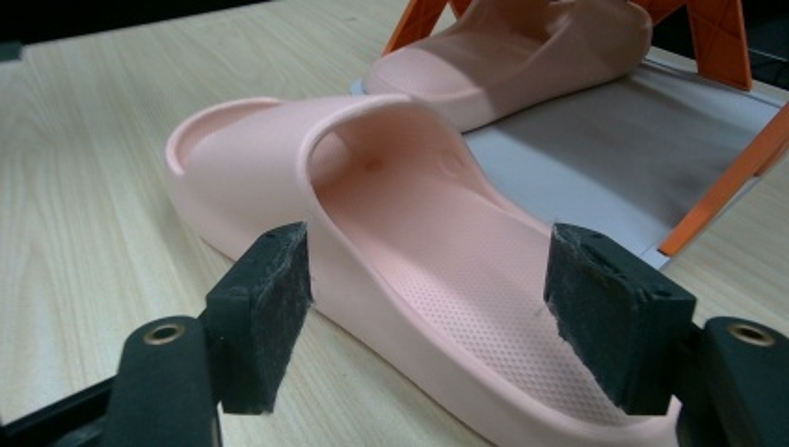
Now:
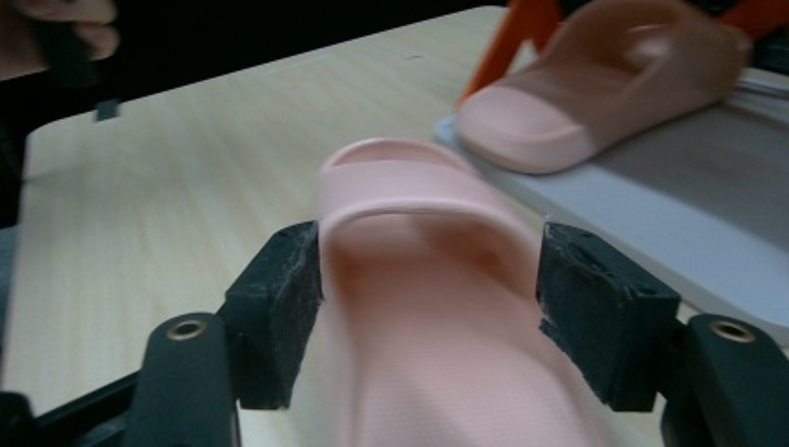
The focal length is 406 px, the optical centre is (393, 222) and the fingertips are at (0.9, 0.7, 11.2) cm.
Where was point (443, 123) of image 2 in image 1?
[358, 83]
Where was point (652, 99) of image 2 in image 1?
[554, 69]
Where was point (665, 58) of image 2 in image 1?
[566, 29]
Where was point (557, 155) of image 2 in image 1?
[459, 116]
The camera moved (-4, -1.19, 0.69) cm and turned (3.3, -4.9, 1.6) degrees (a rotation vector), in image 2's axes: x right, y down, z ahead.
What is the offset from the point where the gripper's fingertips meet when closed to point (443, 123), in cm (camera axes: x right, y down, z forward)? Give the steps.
Match in image 1: (358, 83)
Lens distortion: small
With the camera's turn undone = (358, 83) rotated by (-3.3, 4.9, -1.6) degrees = (390, 110)
Shift in x = 390 - 443 = -53 px
Pixels from centre = 390 - 393 = -3 px
Depth = (focal length * move right - pixels from centre * move ahead) / shift = (406 * (-4) - (-3) * 0.69) / (-53) = (-1624 - (-2.07)) / (-53) = -1621.93 / (-53) = 30.6 cm
Right of the camera = (x - centre x) * depth / focal length = (443 - 393) * 30.6 / 406 = 3.8 cm
Down from the camera = (y - centre y) * depth / focal length = (123 - 222) * 30.6 / 406 = -7.5 cm
From the fingertips = (right, down, depth) - fingertips = (3.8, -7.5, 30.6) - (0.9, 0.7, 11.2) = (2.9, -8.2, 19.4) cm
Between the fingers? no
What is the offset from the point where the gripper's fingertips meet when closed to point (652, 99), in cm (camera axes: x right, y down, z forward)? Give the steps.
Match in image 1: (554, 69)
Lens distortion: small
With the camera's turn undone = (554, 69) rotated by (-3.3, 4.9, -1.6) degrees = (588, 85)
Shift in x = 588 - 652 = -64 px
Pixels from centre = 588 - 393 = 195 px
Depth = (focal length * move right - pixels from centre * move ahead) / shift = (406 * (-4) - 195 * 0.69) / (-64) = (-1624 - 134.55) / (-64) = -1758.55 / (-64) = 27.5 cm
Right of the camera: about 17.7 cm
Down from the camera: about -8.4 cm
From the fingertips = (right, down, depth) - fingertips = (17.7, -8.4, 27.5) - (0.9, 0.7, 11.2) = (16.8, -9.1, 16.3) cm
Between the fingers? no
